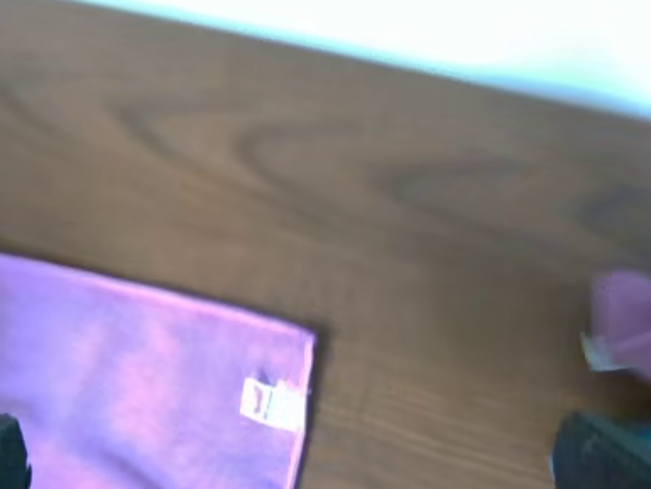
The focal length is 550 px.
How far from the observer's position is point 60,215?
0.376 metres

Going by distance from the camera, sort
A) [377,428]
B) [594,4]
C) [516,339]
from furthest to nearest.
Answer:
[594,4] > [516,339] > [377,428]

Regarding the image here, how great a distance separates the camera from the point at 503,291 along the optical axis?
365 mm

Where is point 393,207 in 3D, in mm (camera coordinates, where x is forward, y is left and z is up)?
(388, -46, 26)

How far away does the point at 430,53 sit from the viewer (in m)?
0.441

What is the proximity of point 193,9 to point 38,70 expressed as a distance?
13.7 centimetres

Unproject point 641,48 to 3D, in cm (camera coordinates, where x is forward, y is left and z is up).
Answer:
(39.6, -21.7, 13.5)

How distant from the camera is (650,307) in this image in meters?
0.343

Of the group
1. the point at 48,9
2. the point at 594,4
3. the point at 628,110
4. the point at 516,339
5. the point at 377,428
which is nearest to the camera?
the point at 377,428

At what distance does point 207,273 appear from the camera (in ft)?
1.192

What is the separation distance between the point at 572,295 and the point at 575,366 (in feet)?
0.153

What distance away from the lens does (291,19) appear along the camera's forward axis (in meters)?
0.445

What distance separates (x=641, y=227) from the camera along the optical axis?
1.272 feet

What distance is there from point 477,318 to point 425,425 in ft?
0.250

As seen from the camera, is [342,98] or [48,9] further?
[48,9]

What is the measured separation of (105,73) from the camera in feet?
1.404

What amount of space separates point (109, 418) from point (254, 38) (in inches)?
12.21

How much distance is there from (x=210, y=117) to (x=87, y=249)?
0.134 metres

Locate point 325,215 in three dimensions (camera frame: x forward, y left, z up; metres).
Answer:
(0.383, 0.001, 0.020)

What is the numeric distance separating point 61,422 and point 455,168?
0.312 meters

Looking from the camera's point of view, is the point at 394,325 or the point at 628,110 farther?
the point at 628,110

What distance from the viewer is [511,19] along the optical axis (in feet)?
1.319

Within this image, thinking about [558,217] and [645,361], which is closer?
[645,361]
